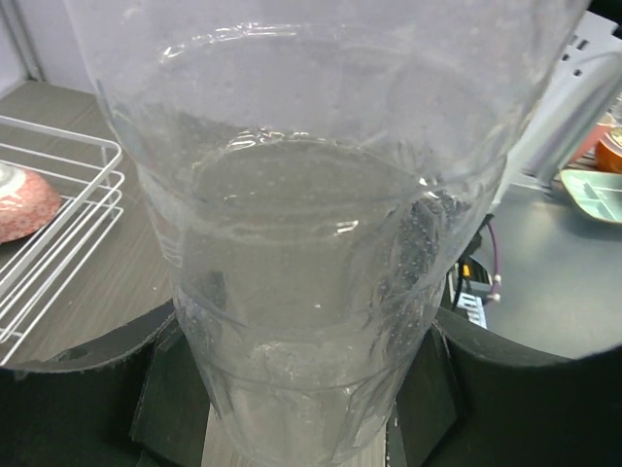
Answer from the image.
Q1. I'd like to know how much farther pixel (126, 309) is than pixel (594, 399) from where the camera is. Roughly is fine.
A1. 391 millimetres.

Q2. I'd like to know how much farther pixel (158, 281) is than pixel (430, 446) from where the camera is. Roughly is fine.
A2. 375 millimetres.

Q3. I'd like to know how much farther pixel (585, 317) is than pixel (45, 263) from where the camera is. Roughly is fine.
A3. 77 millimetres.

